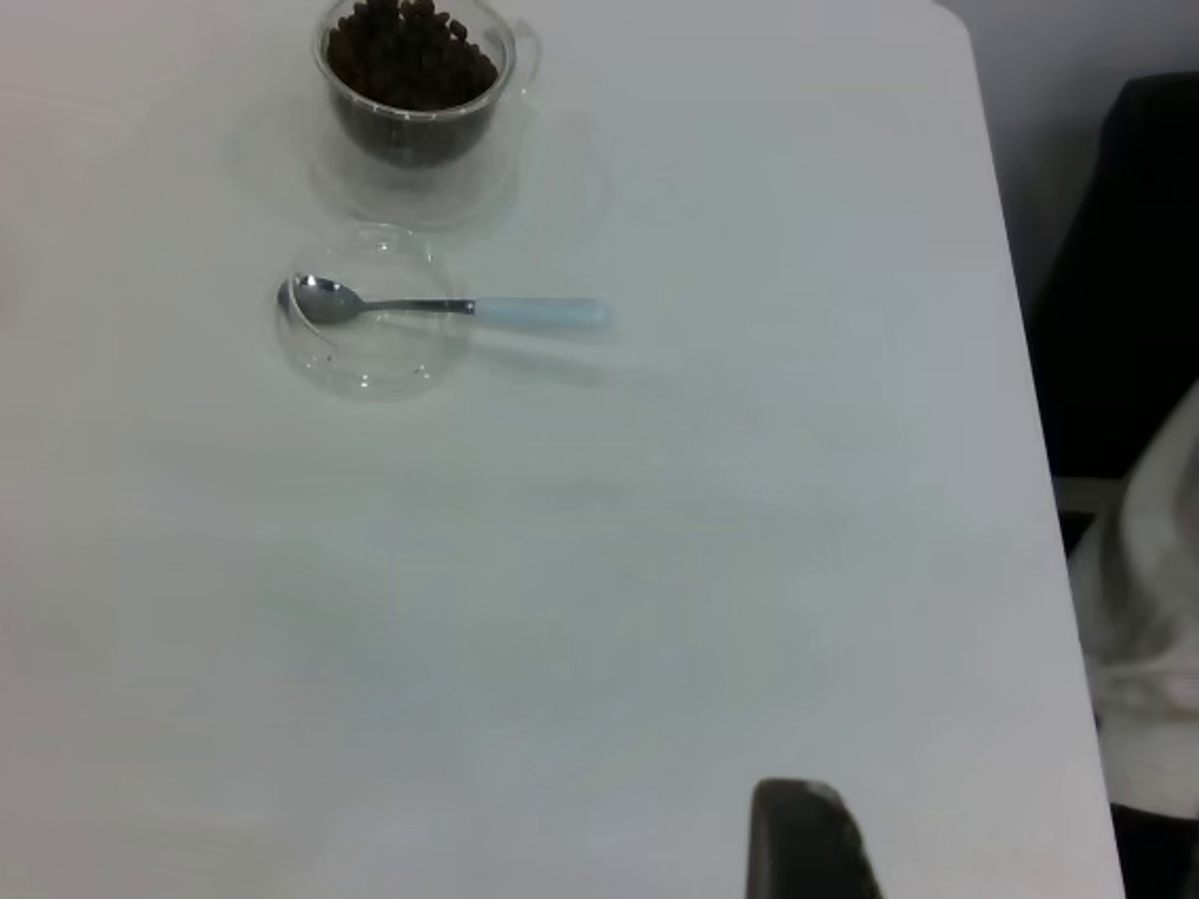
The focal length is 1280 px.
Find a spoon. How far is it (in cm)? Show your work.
Position in the image: (324, 300)
Edges: (277, 296), (605, 325)
Size in the image = √((605 − 277)² + (325 − 296)²) = 329 px
Actual size ≈ 14.7 cm
Distance = focal length × actual size / size in the image = 1280 × 14.7 / 329 = 57.2 cm
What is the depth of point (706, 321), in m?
0.594
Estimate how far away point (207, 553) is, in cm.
50.4
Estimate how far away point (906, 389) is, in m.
0.586
